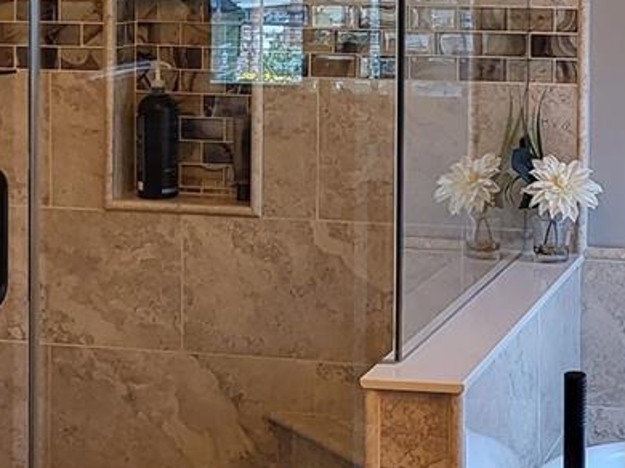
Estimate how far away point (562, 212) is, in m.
3.42
